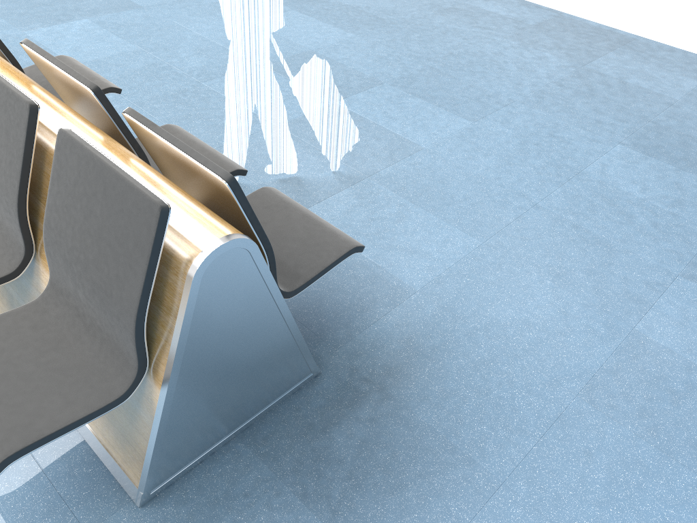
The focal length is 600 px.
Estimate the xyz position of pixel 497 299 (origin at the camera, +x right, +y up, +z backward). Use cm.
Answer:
(62, -16, -253)

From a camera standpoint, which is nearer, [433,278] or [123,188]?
[123,188]

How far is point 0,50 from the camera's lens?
2458 mm

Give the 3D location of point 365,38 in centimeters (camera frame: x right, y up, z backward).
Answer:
(14, 176, -476)

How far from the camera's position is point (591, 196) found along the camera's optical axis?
10.5 ft

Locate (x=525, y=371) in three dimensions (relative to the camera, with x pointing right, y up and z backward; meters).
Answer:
(0.66, -0.41, -2.25)

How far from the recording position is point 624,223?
119 inches

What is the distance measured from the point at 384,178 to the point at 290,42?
1.95 m

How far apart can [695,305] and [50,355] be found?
250cm

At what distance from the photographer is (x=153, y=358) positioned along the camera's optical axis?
5.22ft

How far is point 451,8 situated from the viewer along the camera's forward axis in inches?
216

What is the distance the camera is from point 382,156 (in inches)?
133

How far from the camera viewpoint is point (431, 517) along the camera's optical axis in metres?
1.79

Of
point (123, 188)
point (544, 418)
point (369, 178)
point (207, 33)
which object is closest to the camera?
point (123, 188)

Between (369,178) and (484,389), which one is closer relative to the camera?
(484,389)

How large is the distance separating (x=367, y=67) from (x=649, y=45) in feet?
8.40

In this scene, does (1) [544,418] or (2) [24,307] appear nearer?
(2) [24,307]

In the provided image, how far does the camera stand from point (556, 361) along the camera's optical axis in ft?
7.53

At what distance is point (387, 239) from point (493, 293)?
55cm

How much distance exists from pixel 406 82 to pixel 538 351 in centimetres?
244

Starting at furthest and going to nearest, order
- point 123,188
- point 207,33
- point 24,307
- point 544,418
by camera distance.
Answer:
1. point 207,33
2. point 544,418
3. point 24,307
4. point 123,188

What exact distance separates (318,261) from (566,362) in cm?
104

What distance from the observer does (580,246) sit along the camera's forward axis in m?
2.86
